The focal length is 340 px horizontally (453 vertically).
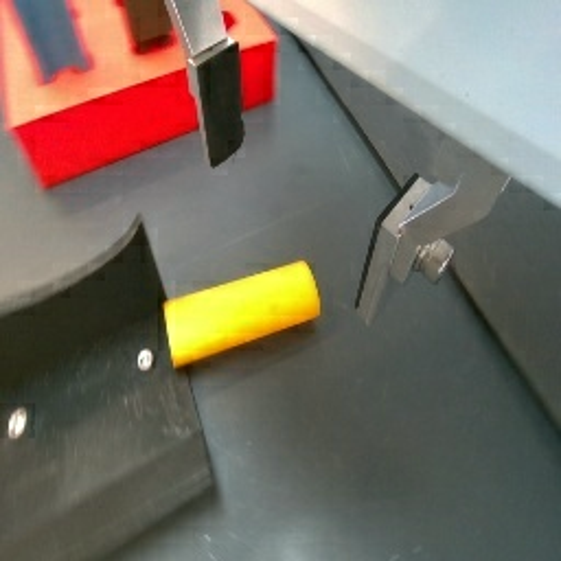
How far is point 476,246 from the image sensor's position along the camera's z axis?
9.94 inches

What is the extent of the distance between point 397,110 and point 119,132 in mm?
248

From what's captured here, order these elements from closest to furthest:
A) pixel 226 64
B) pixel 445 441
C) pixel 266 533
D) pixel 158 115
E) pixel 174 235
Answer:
pixel 226 64 → pixel 266 533 → pixel 445 441 → pixel 174 235 → pixel 158 115

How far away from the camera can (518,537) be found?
0.192m

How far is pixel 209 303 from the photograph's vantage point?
21.9cm

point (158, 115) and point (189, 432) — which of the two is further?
point (158, 115)

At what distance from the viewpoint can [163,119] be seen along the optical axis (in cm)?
31.1

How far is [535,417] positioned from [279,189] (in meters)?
0.226

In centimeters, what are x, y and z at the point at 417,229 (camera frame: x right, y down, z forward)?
(4.3, -1.2, 10.2)

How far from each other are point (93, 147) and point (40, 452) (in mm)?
190

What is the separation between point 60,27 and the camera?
265mm

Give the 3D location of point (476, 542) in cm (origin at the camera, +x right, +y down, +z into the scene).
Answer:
(11.4, 11.1, 19.1)

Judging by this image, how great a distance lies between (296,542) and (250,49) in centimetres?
29.8

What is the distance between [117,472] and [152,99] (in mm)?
226

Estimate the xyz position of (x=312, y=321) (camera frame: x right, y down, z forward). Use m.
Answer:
(0.028, 0.022, 0.248)

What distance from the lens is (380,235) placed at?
0.111 metres

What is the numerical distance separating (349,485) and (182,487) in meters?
0.098

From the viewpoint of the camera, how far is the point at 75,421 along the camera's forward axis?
0.673ft

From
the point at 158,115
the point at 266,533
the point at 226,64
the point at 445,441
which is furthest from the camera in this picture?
the point at 158,115

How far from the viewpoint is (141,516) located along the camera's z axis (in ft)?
0.522

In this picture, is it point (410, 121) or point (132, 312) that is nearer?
point (132, 312)

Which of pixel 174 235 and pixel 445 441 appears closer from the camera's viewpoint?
pixel 445 441

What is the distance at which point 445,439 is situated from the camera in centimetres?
21.5
